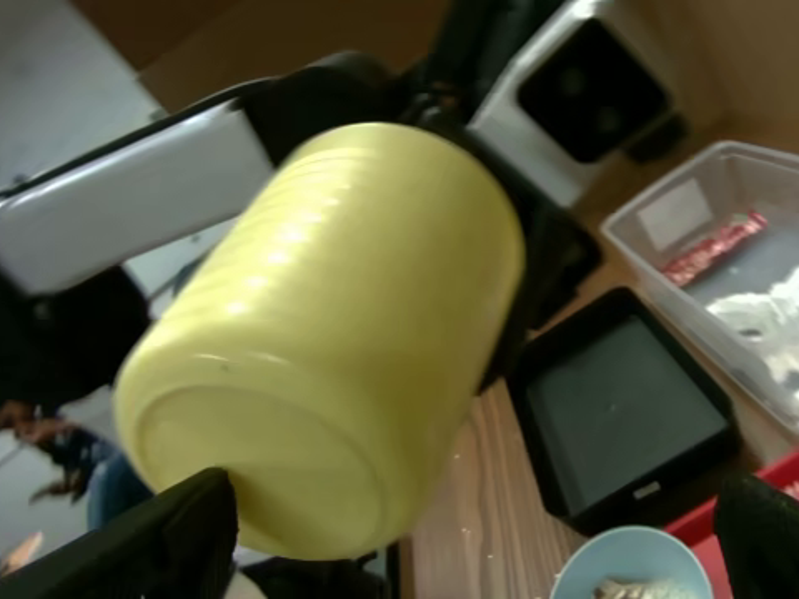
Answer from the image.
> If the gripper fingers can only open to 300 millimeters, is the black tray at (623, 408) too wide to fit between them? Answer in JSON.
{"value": false}
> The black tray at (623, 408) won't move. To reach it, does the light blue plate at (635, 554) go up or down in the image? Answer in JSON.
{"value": "up"}
